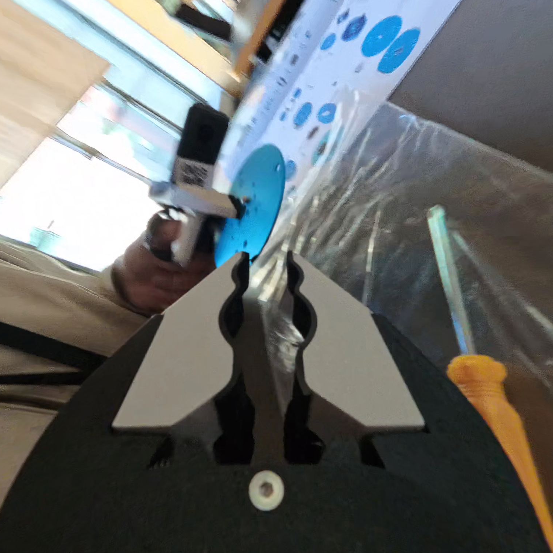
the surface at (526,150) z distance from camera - 130 millimetres.
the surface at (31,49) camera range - 2473 millimetres.
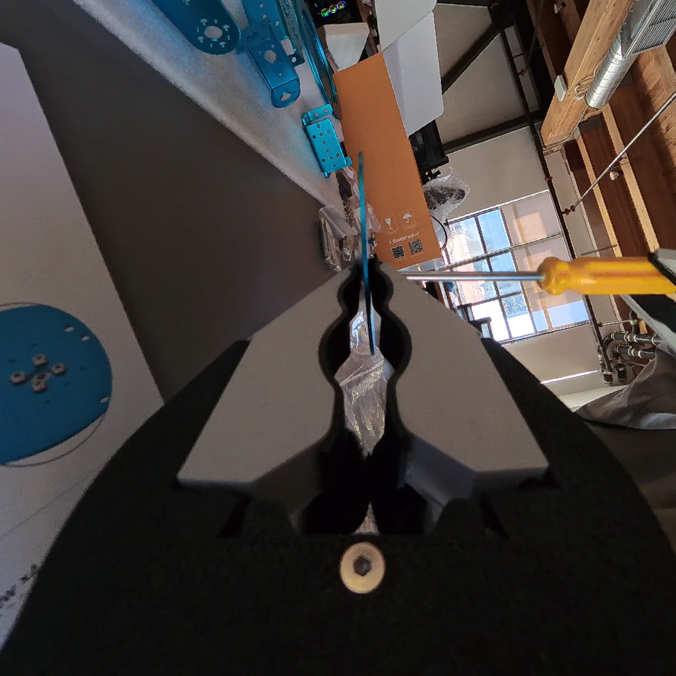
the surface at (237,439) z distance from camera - 75 millimetres.
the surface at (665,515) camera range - 271 millimetres.
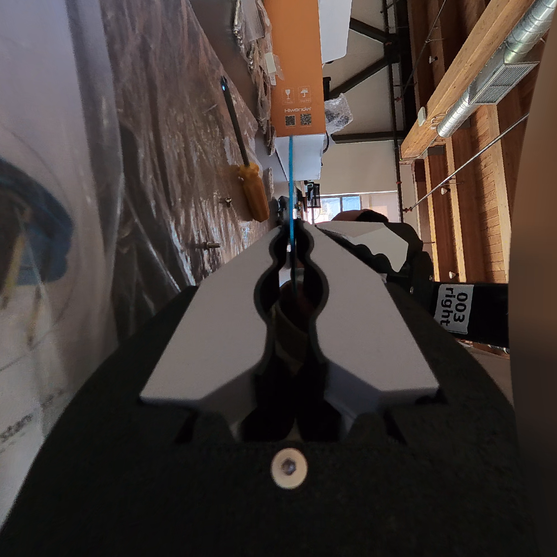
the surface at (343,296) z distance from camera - 90 millimetres.
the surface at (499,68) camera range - 2722 millimetres.
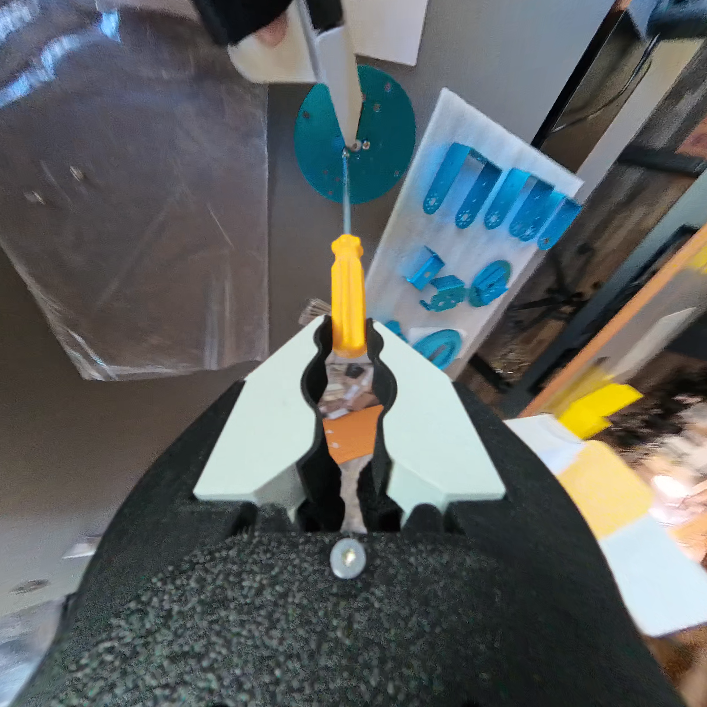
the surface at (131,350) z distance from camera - 283 millimetres.
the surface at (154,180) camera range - 211 millimetres.
